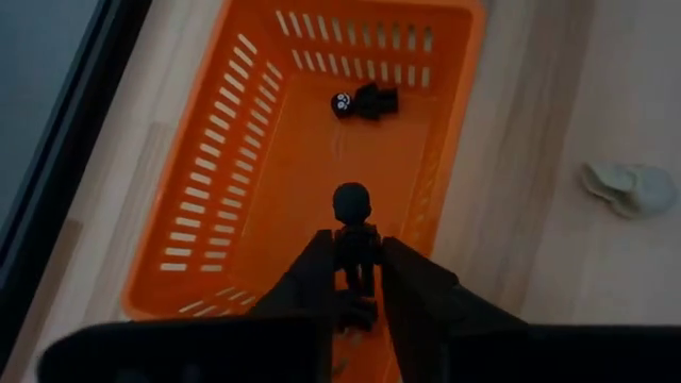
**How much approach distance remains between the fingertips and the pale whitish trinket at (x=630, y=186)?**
Still 4.5cm.

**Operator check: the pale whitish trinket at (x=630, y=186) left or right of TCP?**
For the pale whitish trinket at (x=630, y=186), it's right.

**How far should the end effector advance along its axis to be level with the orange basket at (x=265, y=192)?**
8.7cm from the fingertips.

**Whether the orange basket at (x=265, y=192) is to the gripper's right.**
no

